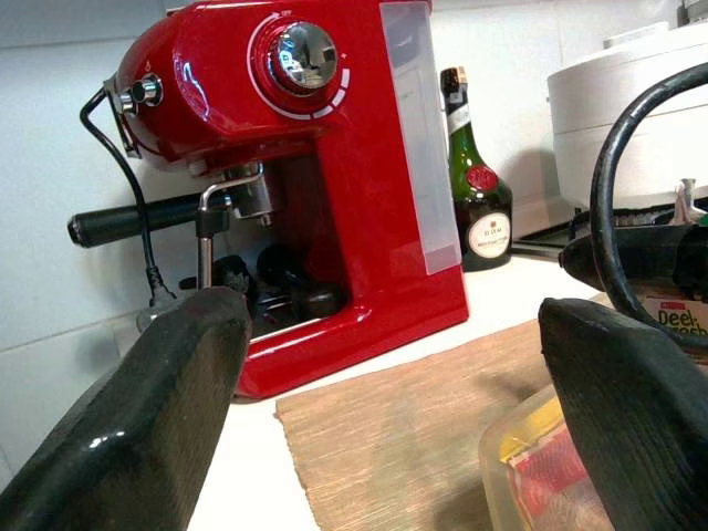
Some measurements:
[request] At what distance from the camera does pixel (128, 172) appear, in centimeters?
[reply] About 35.5 cm from the camera.
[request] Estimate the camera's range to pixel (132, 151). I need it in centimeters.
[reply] Roughly 35.6 cm from the viewpoint.
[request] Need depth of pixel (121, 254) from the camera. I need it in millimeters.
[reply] About 480 mm.
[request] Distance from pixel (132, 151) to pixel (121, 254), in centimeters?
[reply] About 16.5 cm.
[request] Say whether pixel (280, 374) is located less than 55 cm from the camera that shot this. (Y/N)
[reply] Y
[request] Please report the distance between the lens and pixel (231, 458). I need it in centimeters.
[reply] About 27.1 cm.
